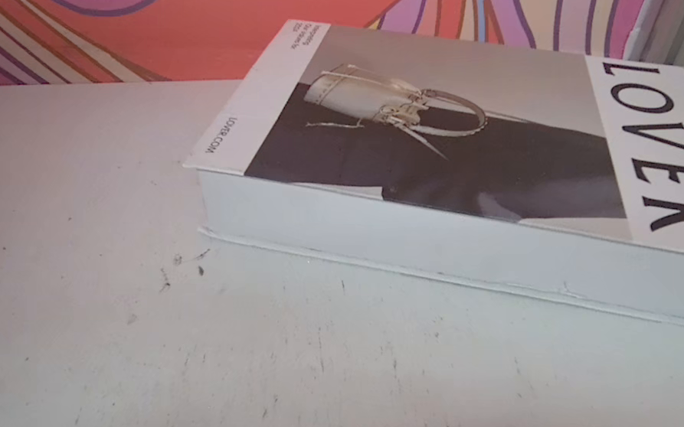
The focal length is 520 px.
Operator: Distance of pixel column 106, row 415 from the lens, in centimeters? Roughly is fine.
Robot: 20 cm
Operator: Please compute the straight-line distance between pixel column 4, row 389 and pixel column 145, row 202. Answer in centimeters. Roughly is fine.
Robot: 11 cm
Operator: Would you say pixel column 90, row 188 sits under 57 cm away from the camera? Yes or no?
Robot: yes
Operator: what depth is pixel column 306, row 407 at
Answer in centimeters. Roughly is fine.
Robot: 21 cm
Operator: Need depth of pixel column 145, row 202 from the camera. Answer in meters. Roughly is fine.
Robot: 0.29 m
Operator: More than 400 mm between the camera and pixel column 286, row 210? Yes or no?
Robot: no
